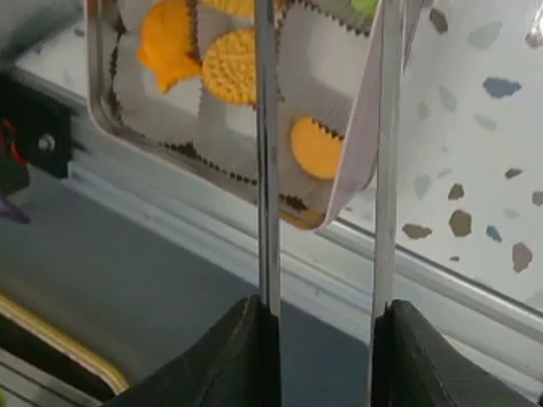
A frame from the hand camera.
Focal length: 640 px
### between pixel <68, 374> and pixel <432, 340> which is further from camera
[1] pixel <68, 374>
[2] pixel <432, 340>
1

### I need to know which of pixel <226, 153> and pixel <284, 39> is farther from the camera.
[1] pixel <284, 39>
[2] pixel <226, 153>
2

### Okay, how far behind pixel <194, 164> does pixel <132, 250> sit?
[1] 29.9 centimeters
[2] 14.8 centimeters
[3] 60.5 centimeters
2

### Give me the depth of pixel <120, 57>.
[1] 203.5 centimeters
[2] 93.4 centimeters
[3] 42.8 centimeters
3

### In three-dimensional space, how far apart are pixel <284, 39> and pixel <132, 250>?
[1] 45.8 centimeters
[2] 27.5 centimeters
2

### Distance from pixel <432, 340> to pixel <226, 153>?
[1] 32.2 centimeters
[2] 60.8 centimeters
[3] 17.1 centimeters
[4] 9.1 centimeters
1

